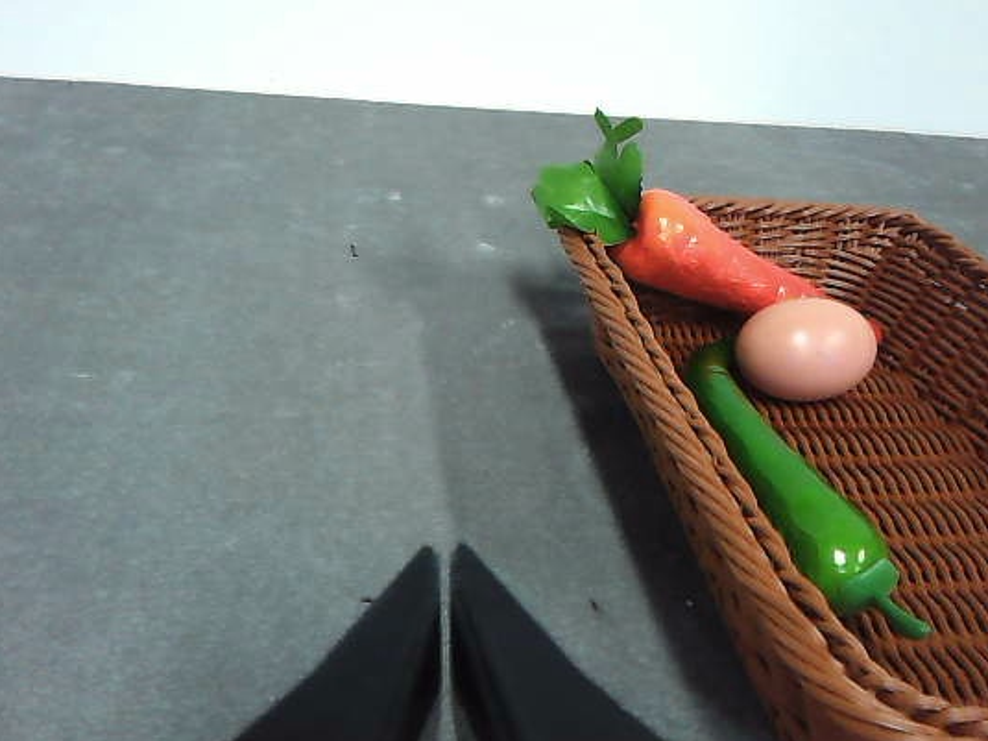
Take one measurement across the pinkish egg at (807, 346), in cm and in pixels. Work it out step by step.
Actual size ≈ 4.4 cm
Edges: (807, 298), (807, 401)
Apparent size = 401 - 298 = 103 px
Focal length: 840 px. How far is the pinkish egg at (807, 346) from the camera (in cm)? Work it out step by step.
Distance = focal length · actual size / apparent size = 840 · 4.4 / 103 = 35.9 cm
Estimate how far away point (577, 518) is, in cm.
31.4
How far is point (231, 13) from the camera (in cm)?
67.7
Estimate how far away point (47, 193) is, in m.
0.506
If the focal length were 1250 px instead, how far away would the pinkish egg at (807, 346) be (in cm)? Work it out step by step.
Distance = focal length · actual size / apparent size = 1250 · 4.4 / 103 = 53.4 cm
